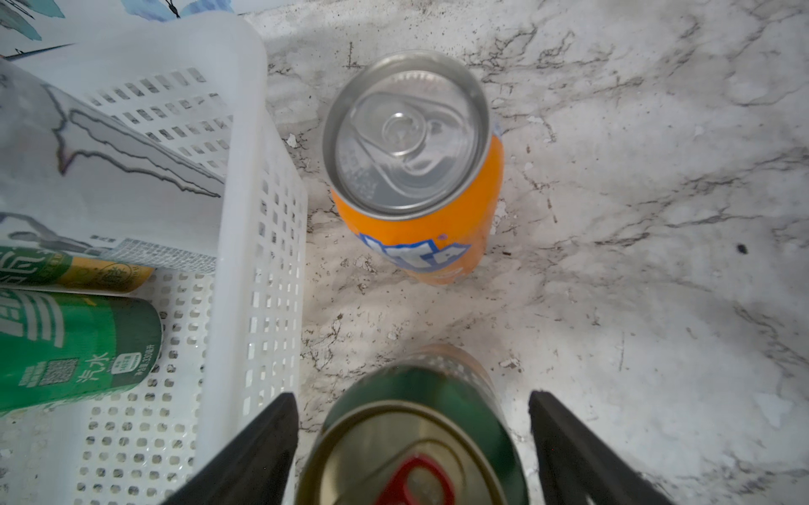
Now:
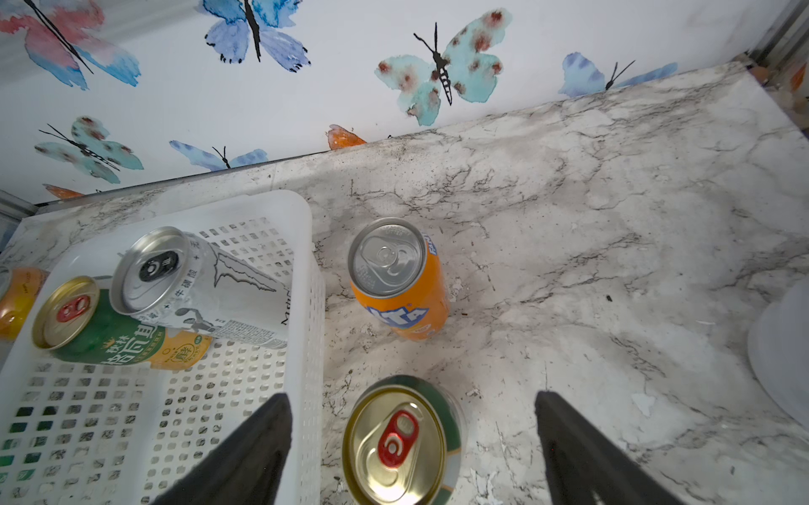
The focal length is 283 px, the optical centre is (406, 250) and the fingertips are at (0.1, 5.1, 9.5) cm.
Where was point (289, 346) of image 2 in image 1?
[218, 278]
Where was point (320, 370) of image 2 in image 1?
[296, 315]
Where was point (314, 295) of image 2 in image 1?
[277, 200]
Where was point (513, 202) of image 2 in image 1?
[601, 87]
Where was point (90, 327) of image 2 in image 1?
out of view
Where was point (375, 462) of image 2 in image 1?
out of view
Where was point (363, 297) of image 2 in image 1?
[352, 214]
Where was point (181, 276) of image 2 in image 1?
out of view
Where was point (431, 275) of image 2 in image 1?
[489, 185]
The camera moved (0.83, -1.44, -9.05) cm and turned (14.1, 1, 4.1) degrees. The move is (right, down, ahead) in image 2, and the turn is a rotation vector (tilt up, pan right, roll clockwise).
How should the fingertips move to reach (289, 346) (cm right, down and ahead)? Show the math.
In image 1: (218, 278)
Lens distortion: small
With the camera's turn undone = (218, 278) rotated by (-14.1, -1, -4.1) degrees = (204, 367)
Shift in x = 204 − 289 = -85 px
Pixels from centre = 204 − 406 = -202 px
Depth = (focal length × move right − pixels from centre × move ahead) ÷ shift = (283 × 0.83 − (-202) × (-9.05)) ÷ (-85) = (234.89 − 1828.1) ÷ (-85) = -1593.21 ÷ (-85) = 18.7 cm
Right of the camera ≈ -7.8 cm
Down from the camera ≈ 5.9 cm
Offset = (right, down, depth) − fingertips = (-7.8, 5.9, 18.7) − (0.1, 5.1, 9.5) = (-7.9, 0.8, 9.2) cm
Between the fingers? no
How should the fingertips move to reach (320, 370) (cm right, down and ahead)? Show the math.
In image 1: (296, 315)
Lens distortion: small, but non-square pixels can throw off triangulation
Estimated depth ≈ 25.9 cm
Right of the camera ≈ -7.9 cm
Down from the camera ≈ 10.3 cm
Offset = (right, down, depth) − fingertips = (-7.9, 10.3, 25.9) − (0.1, 5.1, 9.5) = (-8.0, 5.2, 16.4) cm
Between the fingers? no
